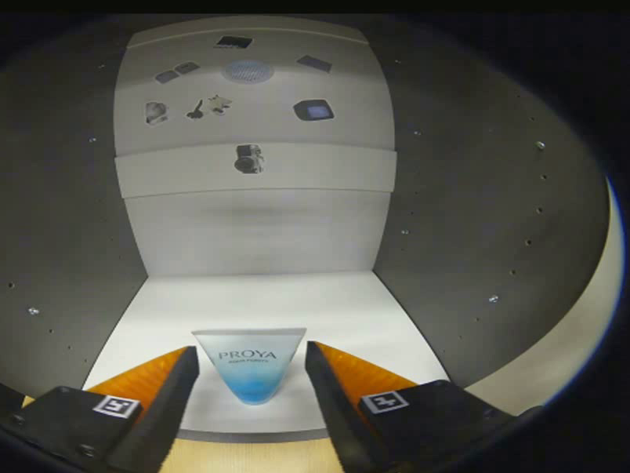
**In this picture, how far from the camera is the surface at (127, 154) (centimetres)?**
26.2 centimetres.

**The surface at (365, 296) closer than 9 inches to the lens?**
No.

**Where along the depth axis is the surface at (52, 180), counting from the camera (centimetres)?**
14.0 centimetres.

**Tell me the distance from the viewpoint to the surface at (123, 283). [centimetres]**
27.0 centimetres.

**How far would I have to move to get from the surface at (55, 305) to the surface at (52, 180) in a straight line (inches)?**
5.6 inches.

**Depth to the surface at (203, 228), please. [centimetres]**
33.6 centimetres.

